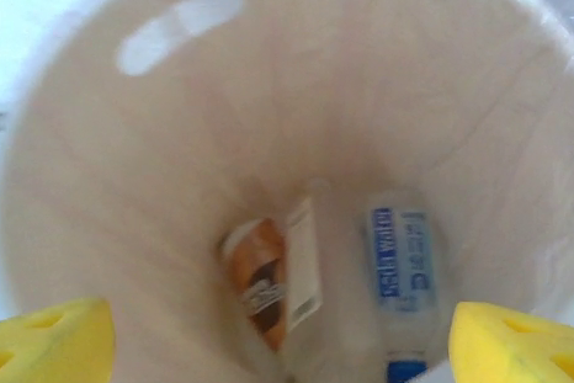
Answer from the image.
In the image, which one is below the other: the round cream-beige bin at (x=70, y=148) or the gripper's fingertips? the gripper's fingertips
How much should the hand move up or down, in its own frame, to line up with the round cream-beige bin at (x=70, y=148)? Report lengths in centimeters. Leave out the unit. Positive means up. -4.3
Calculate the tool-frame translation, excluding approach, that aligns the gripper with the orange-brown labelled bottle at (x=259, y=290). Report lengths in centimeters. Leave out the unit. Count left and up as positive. [2.0, -21.6]
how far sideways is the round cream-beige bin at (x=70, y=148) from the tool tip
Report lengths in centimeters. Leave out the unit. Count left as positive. 11.6
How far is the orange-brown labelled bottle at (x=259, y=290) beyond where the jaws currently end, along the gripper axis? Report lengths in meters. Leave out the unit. 0.251
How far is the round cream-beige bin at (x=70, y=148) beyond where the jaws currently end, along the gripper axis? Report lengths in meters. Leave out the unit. 0.167
